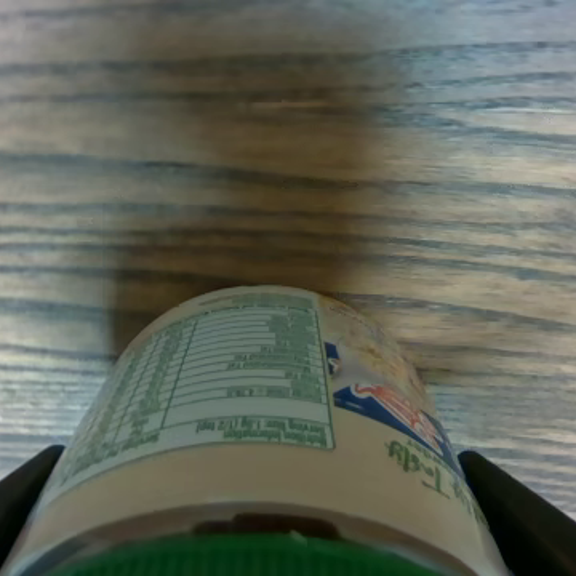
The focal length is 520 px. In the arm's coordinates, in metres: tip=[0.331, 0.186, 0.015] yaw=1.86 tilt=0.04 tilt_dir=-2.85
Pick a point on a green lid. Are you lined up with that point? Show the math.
Green lid: at (244, 549)
Where the gripper would land: (276, 407)
Error right in the picture ~ -0.002 m
Error up in the picture ~ 0.025 m (measured parallel to the ground, though from here the point appears below the landing spot)
Picture right, in the arm's axes = (cos(yaw), sin(yaw)) = (cos(1.86), sin(1.86)) = (-0.285, 0.958)
Picture up, in the arm's axes = (-sin(yaw), cos(yaw)) = (-0.958, -0.285)
Move = error right * picture right + error up * picture up = -0.002 * (-0.285, 0.958) + 0.025 * (-0.958, -0.285) = (-0.023, -0.009) m
Goal = tip + move = (0.331, 0.186) + (-0.023, -0.009) = (0.308, 0.177) m
Distance to move = sqrt((-0.023)**2 + (-0.009)**2) = 0.025 m
Lined up (within 0.02 m)? 0.025 >= 0.02, so no
